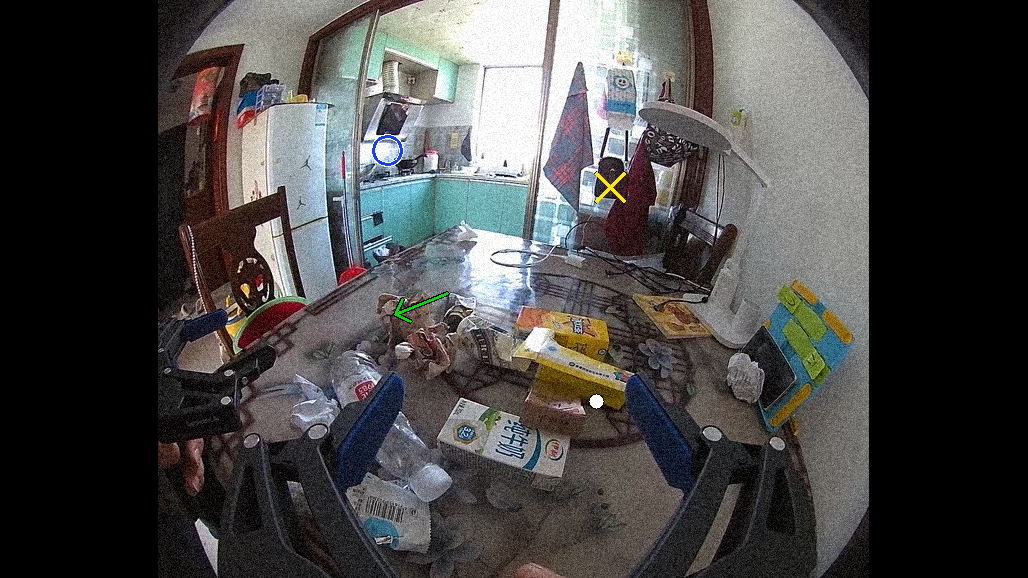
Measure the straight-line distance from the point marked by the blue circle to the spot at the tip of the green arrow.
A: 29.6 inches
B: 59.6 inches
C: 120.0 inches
C

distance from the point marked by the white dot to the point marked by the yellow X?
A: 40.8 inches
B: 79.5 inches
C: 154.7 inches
A

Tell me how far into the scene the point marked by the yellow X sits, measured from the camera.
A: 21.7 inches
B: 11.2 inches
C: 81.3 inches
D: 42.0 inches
D

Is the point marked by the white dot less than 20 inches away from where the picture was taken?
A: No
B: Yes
B

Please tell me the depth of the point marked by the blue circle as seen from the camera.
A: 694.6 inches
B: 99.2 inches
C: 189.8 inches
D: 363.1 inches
B

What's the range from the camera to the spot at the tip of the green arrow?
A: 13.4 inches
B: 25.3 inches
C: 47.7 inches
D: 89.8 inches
A

